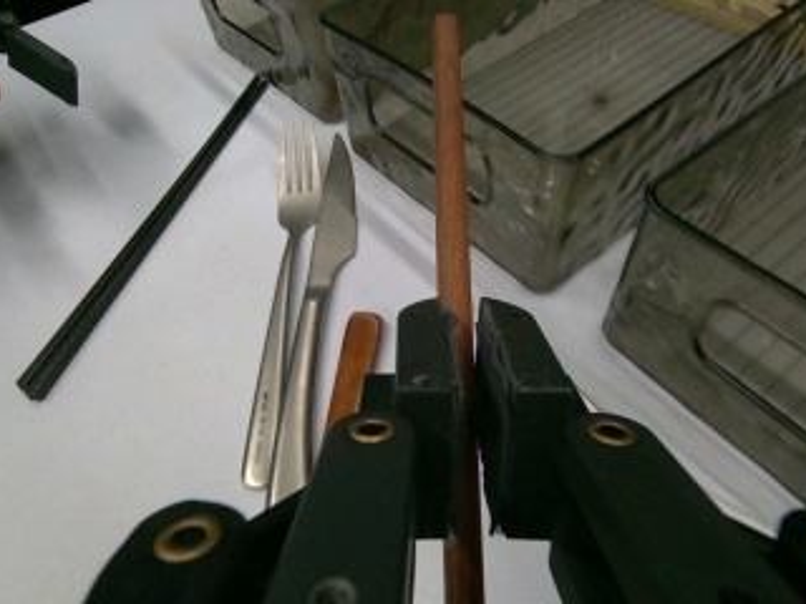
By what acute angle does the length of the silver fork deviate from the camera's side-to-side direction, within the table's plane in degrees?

87

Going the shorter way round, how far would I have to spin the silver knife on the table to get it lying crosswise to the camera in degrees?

88

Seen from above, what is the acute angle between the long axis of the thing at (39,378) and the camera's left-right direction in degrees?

71

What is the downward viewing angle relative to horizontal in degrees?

54

